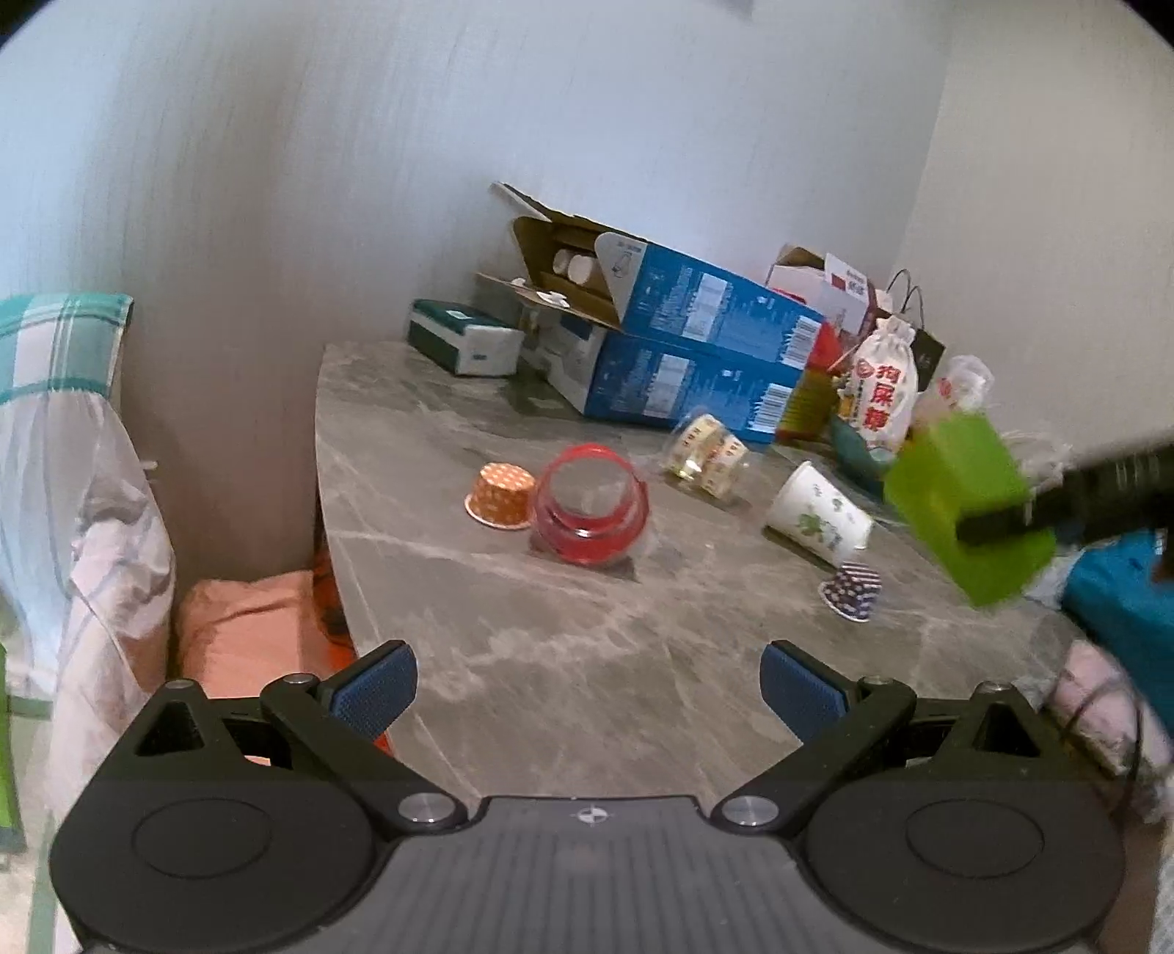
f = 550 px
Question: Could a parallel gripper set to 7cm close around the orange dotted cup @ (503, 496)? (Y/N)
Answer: Y

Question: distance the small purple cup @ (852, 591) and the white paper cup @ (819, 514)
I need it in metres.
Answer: Roughly 0.08m in a straight line.

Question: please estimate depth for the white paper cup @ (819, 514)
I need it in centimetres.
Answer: Estimated at 42cm.

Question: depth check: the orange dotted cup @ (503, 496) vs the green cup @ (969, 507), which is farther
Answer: The orange dotted cup.

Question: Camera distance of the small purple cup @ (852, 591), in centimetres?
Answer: Its depth is about 37cm.

